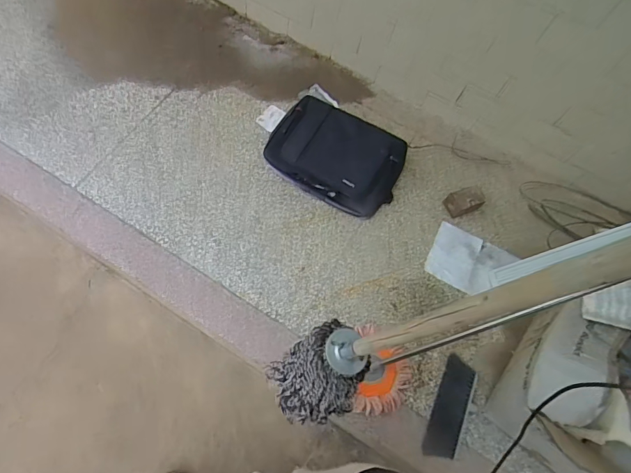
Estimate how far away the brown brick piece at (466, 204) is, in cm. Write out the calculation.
Endpoints: (444, 208), (483, 194)
Real size ≈ 13.7 cm
Size in the image = √((483 - 444)² + (208 - 194)²) = 41 px
Focal length ≈ 400 px
Distance from the camera = focal length × real size / size in the image = 400 × 13.7 / 41 = 133.7 cm
